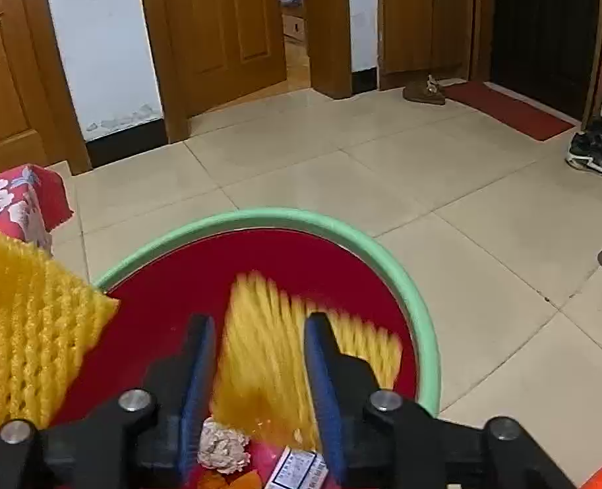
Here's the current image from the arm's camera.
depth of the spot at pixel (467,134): 1.6 m
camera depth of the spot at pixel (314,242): 0.3 m
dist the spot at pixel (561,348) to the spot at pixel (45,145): 2.0 m
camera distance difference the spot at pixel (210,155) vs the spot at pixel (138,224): 0.3 m
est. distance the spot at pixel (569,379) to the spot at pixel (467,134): 1.2 m
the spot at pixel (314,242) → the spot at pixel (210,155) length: 1.4 m
